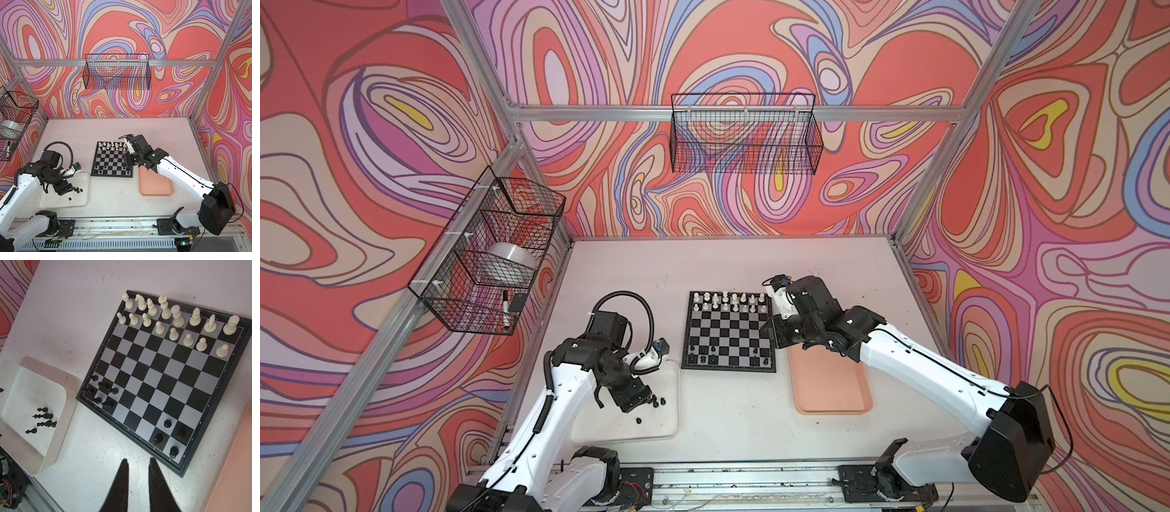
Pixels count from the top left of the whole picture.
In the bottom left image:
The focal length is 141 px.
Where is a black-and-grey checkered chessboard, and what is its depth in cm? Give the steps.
Position in the image: (160, 382)
Edge pixels: (102, 343), (219, 399)
Size in pixels = sqrt((219 - 102)^2 + (399 - 343)^2) = 130 px
Real size: about 24.4 cm
Distance from the camera = focal length * real size / size in pixels = 141 * 24.4 / 130 = 26.5 cm
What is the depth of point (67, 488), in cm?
30.6
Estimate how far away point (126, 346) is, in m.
0.286
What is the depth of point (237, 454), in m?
0.209
